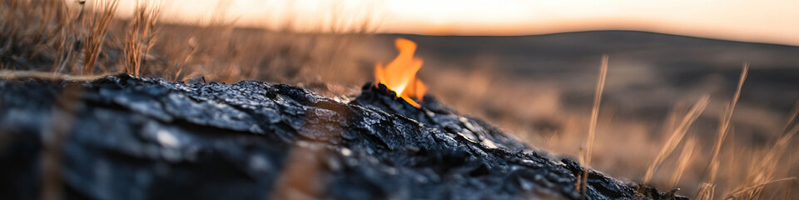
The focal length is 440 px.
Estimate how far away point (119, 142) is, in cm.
30.6
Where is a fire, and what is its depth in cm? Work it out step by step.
Pixel: (403, 73)
Edges: (397, 38), (409, 102)
Size in pixels = √((409 − 397)² + (102 − 38)²) = 65 px
Real size ≈ 12.0 cm
Distance = focal length × real size / size in pixels = 440 × 12.0 / 65 = 81.2 cm
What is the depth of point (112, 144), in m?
0.30
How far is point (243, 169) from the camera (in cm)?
31.1
